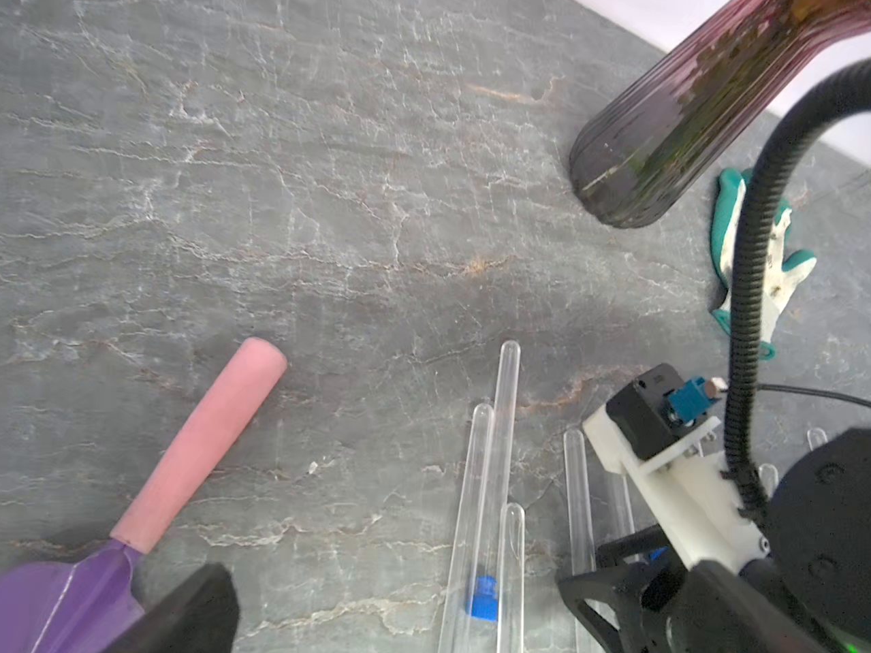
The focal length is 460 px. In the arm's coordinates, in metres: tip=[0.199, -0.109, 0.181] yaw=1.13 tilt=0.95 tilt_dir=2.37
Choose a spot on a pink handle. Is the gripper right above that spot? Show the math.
Pink handle: pixel (232, 400)
Going straight down, the gripper lands at: (312, 561)
Offset right in the image ≈ -0.050 m
Offset up in the image ≈ 0.068 m
Image right, in the arm's axes = (cos(yaw), sin(yaw)) = (cos(1.13), sin(1.13)) = (0.427, 0.904)
Image up, in the arm's axes = (-sin(yaw), cos(yaw)) = (-0.904, 0.427)
Move = offset right * image right + offset up * image up = -0.050 * (0.427, 0.904) + 0.068 * (-0.904, 0.427) = (-0.083, -0.016) m
New position = tip + move = (0.199, -0.109) + (-0.083, -0.016) = (0.116, -0.125) m
Distance to move = sqrt((-0.083)^2 + (-0.016)^2) = 0.085 m
Lined up (within 0.02 m)? 0.085 >= 0.02, so no
